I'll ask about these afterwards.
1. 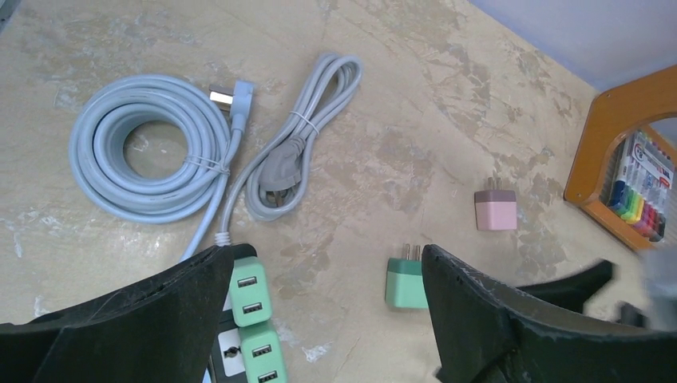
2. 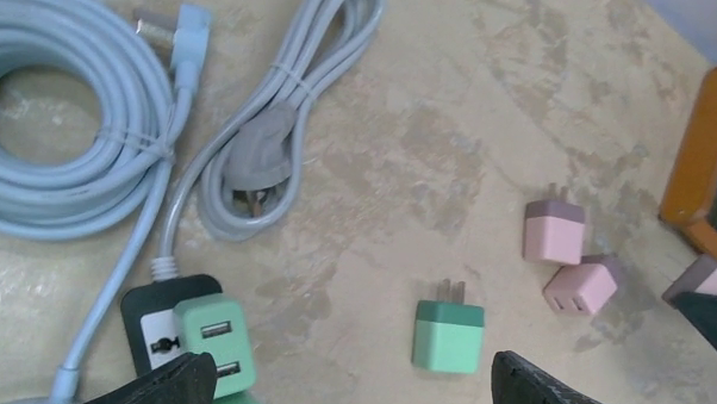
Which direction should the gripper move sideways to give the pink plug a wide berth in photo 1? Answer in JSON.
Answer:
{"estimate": "left"}
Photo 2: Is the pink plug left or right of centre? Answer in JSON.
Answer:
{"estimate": "right"}
